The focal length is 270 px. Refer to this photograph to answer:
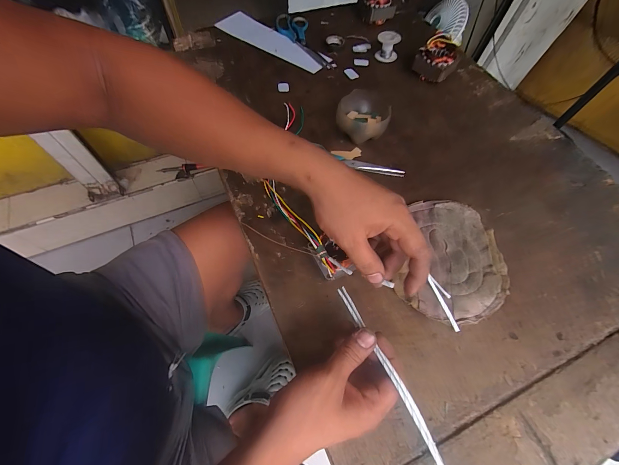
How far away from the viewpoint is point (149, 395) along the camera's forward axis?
1.074 feet

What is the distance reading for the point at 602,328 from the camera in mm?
365

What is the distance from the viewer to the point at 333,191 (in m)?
0.242

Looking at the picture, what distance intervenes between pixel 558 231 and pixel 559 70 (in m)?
1.628

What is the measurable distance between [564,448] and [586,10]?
5.939ft

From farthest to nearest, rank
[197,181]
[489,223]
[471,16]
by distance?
1. [471,16]
2. [197,181]
3. [489,223]

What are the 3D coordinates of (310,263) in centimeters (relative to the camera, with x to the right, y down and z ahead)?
(0.1, 4.5, 38.8)

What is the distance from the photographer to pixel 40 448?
20.6 cm

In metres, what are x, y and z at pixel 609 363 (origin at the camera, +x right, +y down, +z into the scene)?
(0.380, 0.166, 0.344)

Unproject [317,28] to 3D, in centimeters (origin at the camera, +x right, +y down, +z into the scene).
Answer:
(1.9, -51.9, 69.0)

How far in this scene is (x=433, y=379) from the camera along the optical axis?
32.5cm

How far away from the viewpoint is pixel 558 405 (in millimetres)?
320

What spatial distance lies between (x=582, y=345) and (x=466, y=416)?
19.2 cm

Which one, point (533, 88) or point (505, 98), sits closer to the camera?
point (505, 98)

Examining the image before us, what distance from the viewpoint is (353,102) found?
1.624 feet

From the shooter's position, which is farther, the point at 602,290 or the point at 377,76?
the point at 377,76

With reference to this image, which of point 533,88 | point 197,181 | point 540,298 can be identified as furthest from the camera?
point 533,88

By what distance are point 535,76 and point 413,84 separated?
1520 mm

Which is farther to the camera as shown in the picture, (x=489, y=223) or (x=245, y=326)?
(x=245, y=326)

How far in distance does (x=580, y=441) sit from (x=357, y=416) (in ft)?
0.926

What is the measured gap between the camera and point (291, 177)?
0.264 meters

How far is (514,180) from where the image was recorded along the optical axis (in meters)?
0.479

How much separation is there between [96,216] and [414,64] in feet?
3.829
